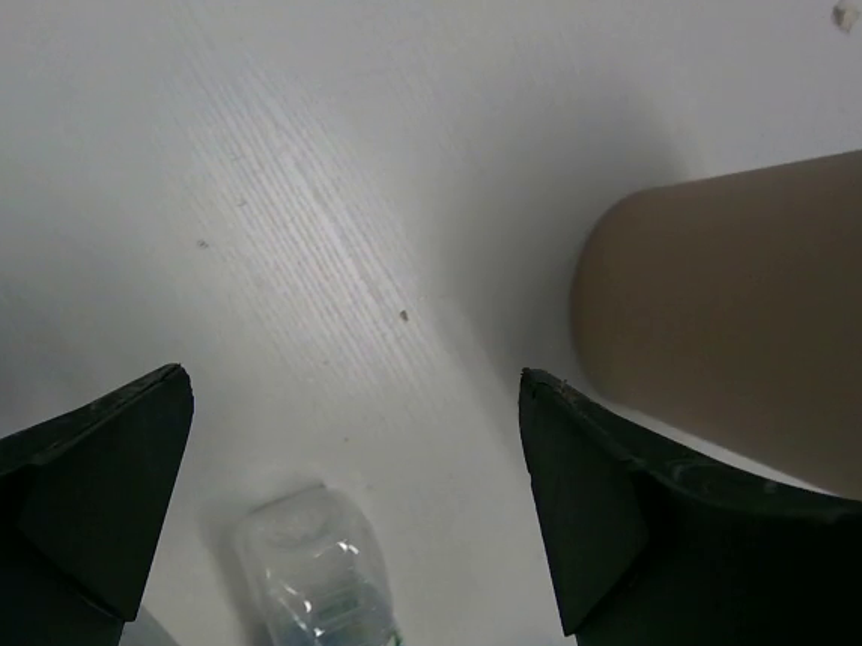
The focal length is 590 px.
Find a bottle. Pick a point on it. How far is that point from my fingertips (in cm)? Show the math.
Where the fingertips would meet: at (352, 379), depth ≈ 14.9 cm
Bottle: at (310, 554), depth ≈ 33.9 cm
Forward = object depth − fingertip depth = 33.9 − 14.9 = 19.0 cm
Right of the fingertips ≈ -3.1 cm
Down from the fingertips ≈ 12.3 cm
Distance = √(forward² + right² + down²) = √(19.0² + (-3.1)² + 12.3²) = 22.8 cm
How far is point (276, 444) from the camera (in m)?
0.327
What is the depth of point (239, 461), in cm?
32.0
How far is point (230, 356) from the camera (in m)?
0.312
